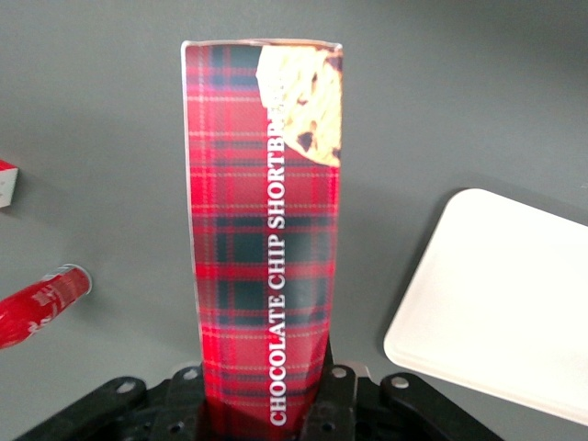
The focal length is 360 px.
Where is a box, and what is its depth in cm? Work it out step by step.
Pixel: (262, 229)
Endpoints: (191, 240), (336, 240)
Size in pixels = 336 - 191 = 145 px
Physical size: about 3.8 cm
Depth = focal length * physical size / size in pixels = 360 * 3.8 / 145 = 9.4 cm
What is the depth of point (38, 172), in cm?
46.0
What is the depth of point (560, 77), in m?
0.40
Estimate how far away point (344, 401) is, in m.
0.10
